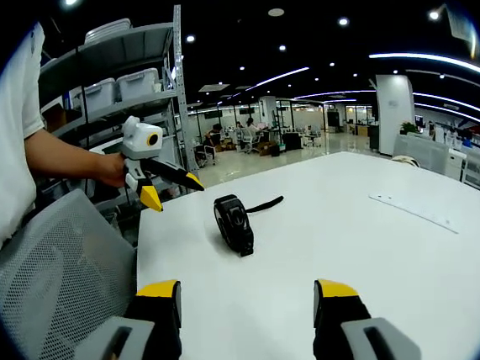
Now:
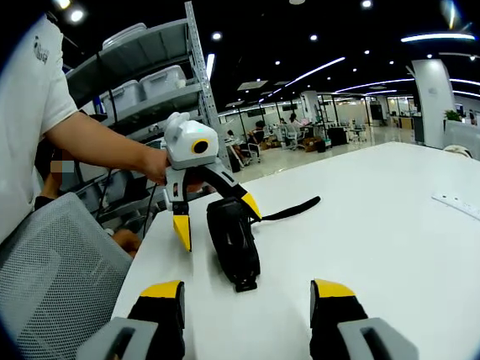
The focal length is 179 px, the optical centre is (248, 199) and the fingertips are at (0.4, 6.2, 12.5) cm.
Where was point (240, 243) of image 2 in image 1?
[243, 224]
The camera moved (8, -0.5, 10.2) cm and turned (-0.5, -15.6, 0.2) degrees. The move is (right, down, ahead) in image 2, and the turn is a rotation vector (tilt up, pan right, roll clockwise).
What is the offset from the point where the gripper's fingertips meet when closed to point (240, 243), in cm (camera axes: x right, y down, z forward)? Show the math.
Same point in image 1: (243, 224)
Lens distortion: small
Corrected for the turn = (243, 224) rotated by (0.5, 15.6, -0.2) degrees = (293, 223)
Shift in x = 293 - 240 = 53 px
Pixels from centre = 293 - 248 = 45 px
Depth = (focal length * move right - pixels from centre * move ahead) / shift = (179 * 8 - 45 * 10.2) / 53 = (1432 - 459) / 53 = 973 / 53 = 18.4 cm
Right of the camera = (x - centre x) * depth / focal length = (240 - 248) * 18.4 / 179 = -0.8 cm
Down from the camera = (y - centre y) * depth / focal length = (243 - 199) * 18.4 / 179 = 4.5 cm
Offset = (right, down, depth) - fingertips = (-0.8, 4.5, 18.4) - (0.4, 6.2, 12.5) = (-1.2, -1.7, 5.9) cm
Would closing now pinch that exact spot? no
